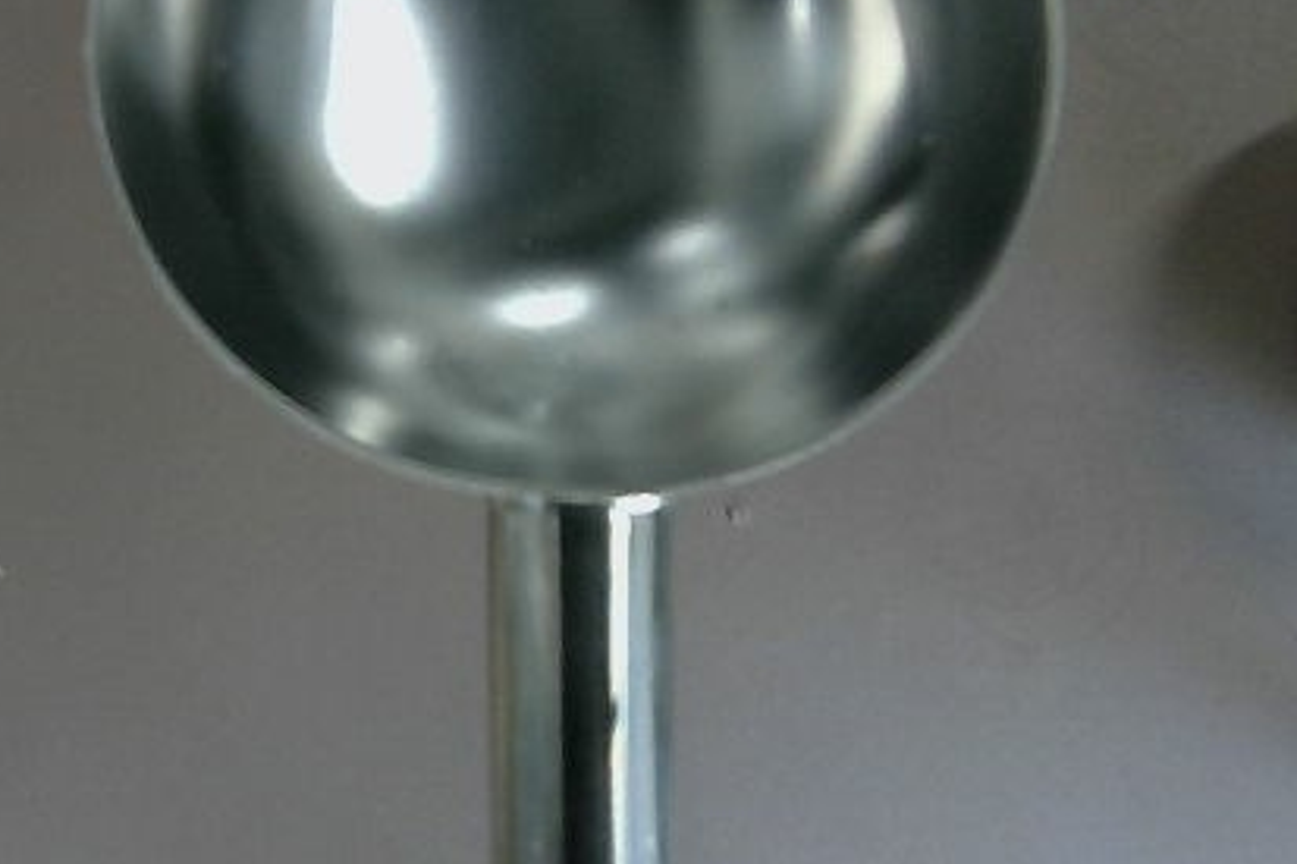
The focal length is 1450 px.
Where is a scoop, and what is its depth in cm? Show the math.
Position in the image: (573, 17)
Endpoints: (193, 314), (962, 314)
Apparent span = 962 - 193 = 769 px
Real span: about 7.1 cm
Depth = focal length * real span / apparent span = 1450 * 7.1 / 769 = 13.4 cm
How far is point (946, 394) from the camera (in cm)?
39.6
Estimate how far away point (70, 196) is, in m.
0.358
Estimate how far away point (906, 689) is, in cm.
40.9
